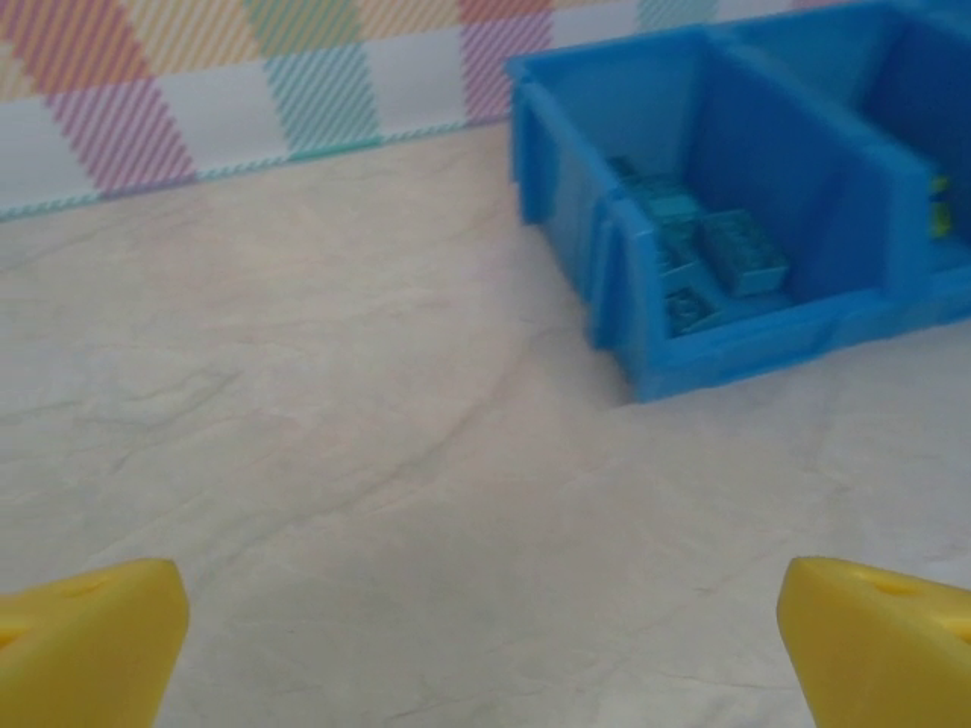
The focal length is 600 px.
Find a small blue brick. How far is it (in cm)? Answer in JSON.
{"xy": [750, 266], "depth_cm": 37.9}
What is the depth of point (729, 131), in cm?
40.9
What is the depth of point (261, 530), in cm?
30.6
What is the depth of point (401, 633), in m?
0.27
